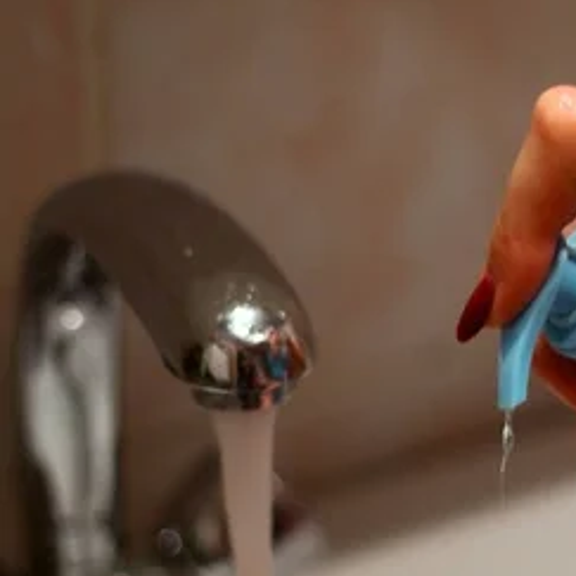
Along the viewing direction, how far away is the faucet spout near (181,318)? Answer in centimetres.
60

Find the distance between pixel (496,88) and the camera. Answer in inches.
33

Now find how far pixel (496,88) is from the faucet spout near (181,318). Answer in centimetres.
26

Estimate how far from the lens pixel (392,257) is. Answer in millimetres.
837

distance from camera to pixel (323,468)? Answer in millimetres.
868

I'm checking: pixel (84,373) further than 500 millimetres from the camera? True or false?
True.

